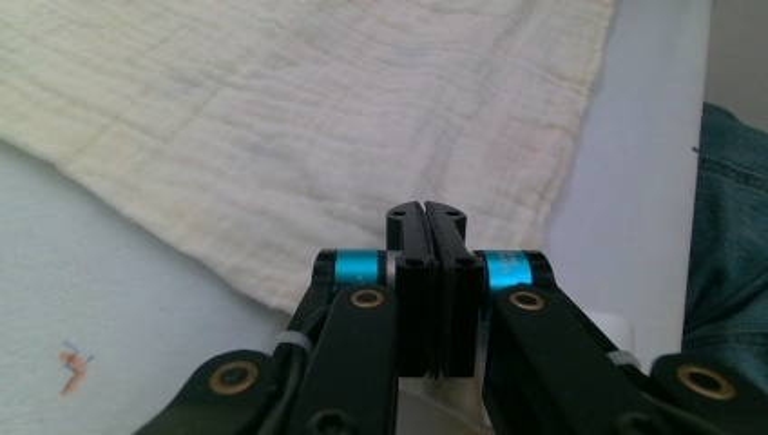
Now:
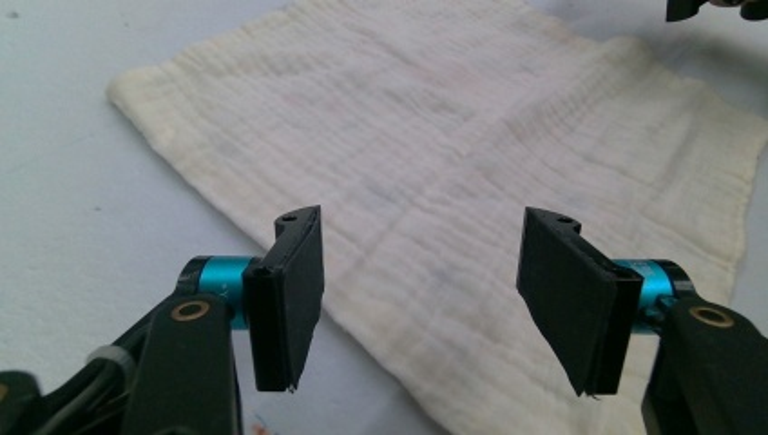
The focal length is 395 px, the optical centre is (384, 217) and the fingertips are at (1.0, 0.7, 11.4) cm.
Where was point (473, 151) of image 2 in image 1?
[296, 18]
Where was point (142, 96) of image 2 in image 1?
out of view
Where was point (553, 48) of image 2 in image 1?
out of view
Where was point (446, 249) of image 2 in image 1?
[259, 121]
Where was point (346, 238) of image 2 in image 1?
[140, 131]
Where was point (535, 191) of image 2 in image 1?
[369, 51]
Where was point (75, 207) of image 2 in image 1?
out of view
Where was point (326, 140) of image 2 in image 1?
[122, 35]
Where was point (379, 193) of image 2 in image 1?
[183, 79]
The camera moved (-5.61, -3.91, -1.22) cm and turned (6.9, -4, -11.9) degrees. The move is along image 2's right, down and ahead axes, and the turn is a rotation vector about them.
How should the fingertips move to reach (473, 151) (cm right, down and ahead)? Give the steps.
Match in image 1: (296, 18)
Lens distortion: small
Corrected for the turn = (296, 18) rotated by (-6.9, 4, 11.9) degrees = (364, 66)
Parallax in x = 364 − 473 = -109 px
Pixels from centre = 364 − 384 = -20 px
Depth = (focal length × move right − pixels from centre × move ahead) / parallax = (395 × (-5.61) − (-20) × (-1.22)) / (-109) = (-2215.95 − 24.4) / (-109) = -2240.35 / (-109) = 20.6 cm
Right of the camera = (x − centre x) × depth / focal length = (473 − 384) × 20.6 / 395 = 4.6 cm
Down from the camera = (y − centre y) × depth / focal length = (151 − 217) × 20.6 / 395 = -3.4 cm
From the fingertips = (right, down, depth) − fingertips = (4.6, -3.4, 20.6) − (1.0, 0.7, 11.4) = (3.6, -4.1, 9.2) cm
Is that point where the fingertips would close? no
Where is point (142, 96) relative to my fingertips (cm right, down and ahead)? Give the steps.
Match in image 1: out of view, so can't triangulate
Estimated depth ≈ 19.7 cm
Right of the camera = (x − centre x) × depth / focal length = (142 − 384) × 19.7 / 395 = -12.1 cm
Down from the camera = (y − centre y) × depth / focal length = (96 − 217) × 19.7 / 395 = -6.0 cm
From the fingertips = (right, down, depth) − fingertips = (-12.1, -6.0, 19.7) − (1.0, 0.7, 11.4) = (-13.1, -6.7, 8.3) cm
Is that point where the fingertips would close? no
